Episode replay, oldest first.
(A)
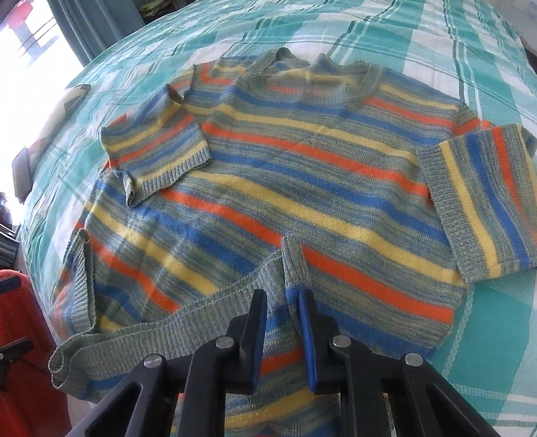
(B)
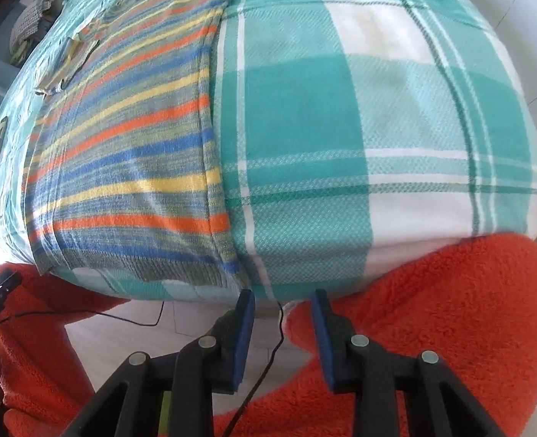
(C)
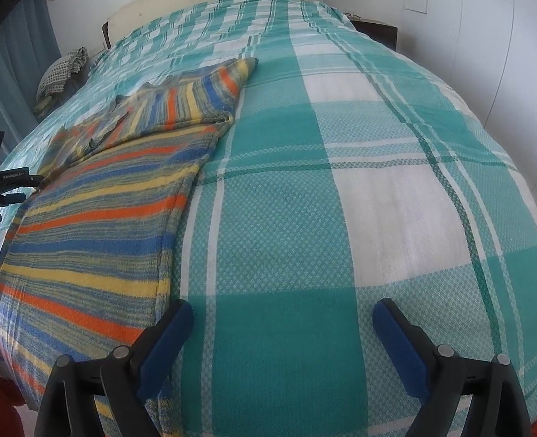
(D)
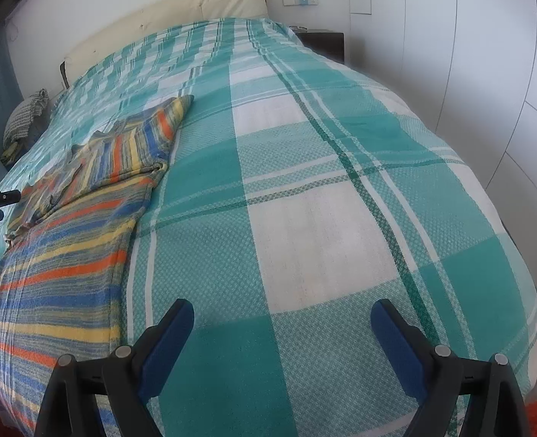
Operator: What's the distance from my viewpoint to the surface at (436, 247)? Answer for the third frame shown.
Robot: 104 millimetres
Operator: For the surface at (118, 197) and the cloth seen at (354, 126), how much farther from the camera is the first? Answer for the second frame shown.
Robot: 39 millimetres
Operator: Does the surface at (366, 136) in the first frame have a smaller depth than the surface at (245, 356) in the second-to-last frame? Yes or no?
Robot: no
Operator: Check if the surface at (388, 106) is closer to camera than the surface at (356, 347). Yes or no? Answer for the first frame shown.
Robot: no
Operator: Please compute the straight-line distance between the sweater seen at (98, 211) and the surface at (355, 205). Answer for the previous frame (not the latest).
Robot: 196 millimetres
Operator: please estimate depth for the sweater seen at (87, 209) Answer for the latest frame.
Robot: 203 millimetres
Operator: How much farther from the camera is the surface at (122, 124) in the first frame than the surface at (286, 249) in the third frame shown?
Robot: 127 millimetres
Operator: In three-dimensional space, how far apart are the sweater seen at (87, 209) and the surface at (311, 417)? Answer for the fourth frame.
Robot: 274 millimetres
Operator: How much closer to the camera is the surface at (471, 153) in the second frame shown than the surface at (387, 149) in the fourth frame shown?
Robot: 68 millimetres
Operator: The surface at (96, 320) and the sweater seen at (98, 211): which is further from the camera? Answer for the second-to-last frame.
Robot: the sweater seen at (98, 211)
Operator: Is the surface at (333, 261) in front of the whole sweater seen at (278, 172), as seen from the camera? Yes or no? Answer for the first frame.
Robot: yes
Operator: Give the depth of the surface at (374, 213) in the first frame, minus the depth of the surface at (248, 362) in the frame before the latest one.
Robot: 57 millimetres
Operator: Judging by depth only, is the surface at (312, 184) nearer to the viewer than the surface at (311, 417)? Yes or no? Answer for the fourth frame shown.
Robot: no
